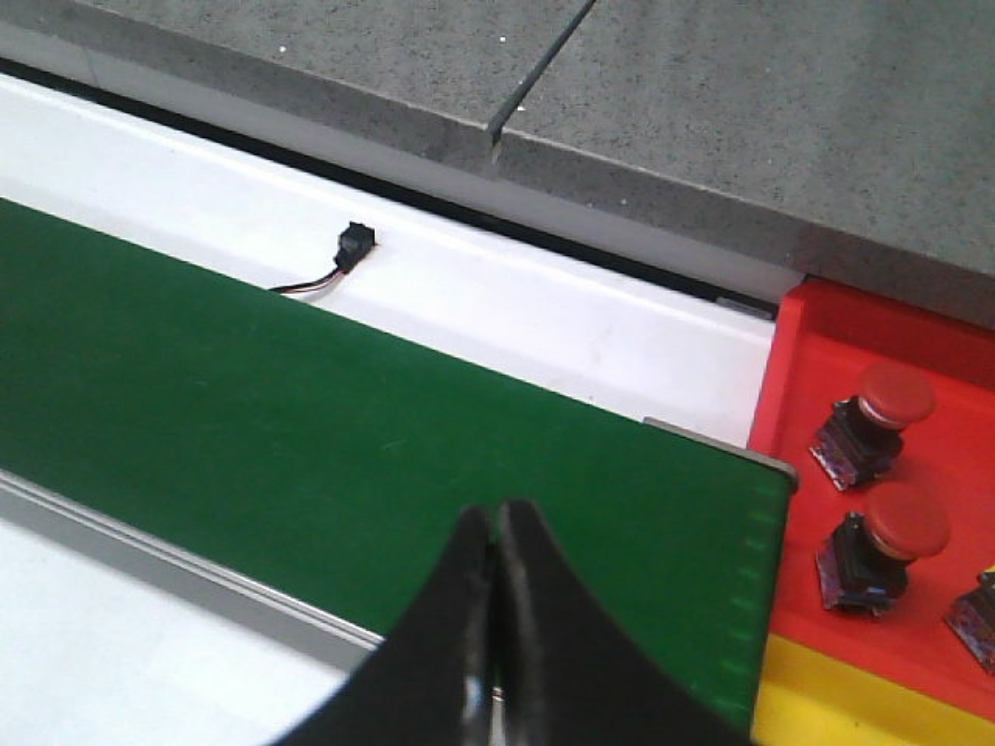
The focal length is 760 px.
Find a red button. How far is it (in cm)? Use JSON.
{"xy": [904, 516], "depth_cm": 34.9}
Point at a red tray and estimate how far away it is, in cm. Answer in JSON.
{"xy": [834, 327], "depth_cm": 50.9}
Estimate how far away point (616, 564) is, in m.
0.34
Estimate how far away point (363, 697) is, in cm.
6.7
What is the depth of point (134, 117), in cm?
64.0
